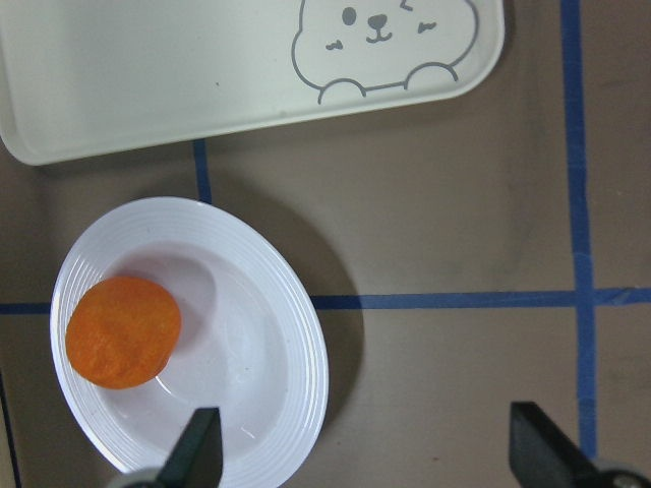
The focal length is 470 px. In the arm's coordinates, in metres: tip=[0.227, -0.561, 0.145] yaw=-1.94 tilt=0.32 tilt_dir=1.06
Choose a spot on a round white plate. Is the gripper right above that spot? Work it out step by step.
Round white plate: at (249, 358)
Going straight down, the gripper lands at: (422, 315)
Offset right in the picture: about -0.124 m
Offset up in the picture: about -0.036 m
Picture right, in the arm's axes = (cos(yaw), sin(yaw)) = (cos(-1.94), sin(-1.94)) = (-0.361, -0.933)
Picture up, in the arm's axes = (-sin(yaw), cos(yaw)) = (0.933, -0.361)
Move = offset right * picture right + offset up * picture up = -0.124 * (-0.361, -0.933) + (-0.036) * (0.933, -0.361) = (0.011, 0.129) m
New position = tip + move = (0.227, -0.561) + (0.011, 0.129) = (0.238, -0.432) m
Length of the move = sqrt(0.011^2 + 0.129^2) = 0.129 m
Lined up (within 0.02 m)? 0.129 >= 0.02, so no
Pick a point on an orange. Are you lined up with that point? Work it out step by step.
Orange: at (123, 330)
Going straight down, the gripper lands at: (422, 315)
Offset right in the picture: about -0.181 m
Offset up in the picture: about -0.005 m
Picture right, in the arm's axes = (cos(yaw), sin(yaw)) = (cos(-1.94), sin(-1.94)) = (-0.361, -0.933)
Picture up, in the arm's axes = (-sin(yaw), cos(yaw)) = (0.933, -0.361)
Move = offset right * picture right + offset up * picture up = -0.181 * (-0.361, -0.933) + (-0.005) * (0.933, -0.361) = (0.061, 0.171) m
New position = tip + move = (0.227, -0.561) + (0.061, 0.171) = (0.288, -0.390) m
Length of the move = sqrt(0.061^2 + 0.171^2) = 0.182 m
Lined up (within 0.02 m)? 0.182 >= 0.02, so no
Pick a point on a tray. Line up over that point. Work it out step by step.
Tray: at (103, 76)
Going straight down, the gripper lands at: (422, 315)
Offset right in the picture: about -0.231 m
Offset up in the picture: about 0.172 m
Picture right, in the arm's axes = (cos(yaw), sin(yaw)) = (cos(-1.94), sin(-1.94)) = (-0.361, -0.933)
Picture up, in the arm's axes = (-sin(yaw), cos(yaw)) = (0.933, -0.361)
Move = offset right * picture right + offset up * picture up = -0.231 * (-0.361, -0.933) + 0.172 * (0.933, -0.361) = (0.244, 0.153) m
New position = tip + move = (0.227, -0.561) + (0.244, 0.153) = (0.471, -0.408) m
Length of the move = sqrt(0.244^2 + 0.153^2) = 0.288 m
Lined up before moving (within 0.02 m)? 0.288 >= 0.02, so no
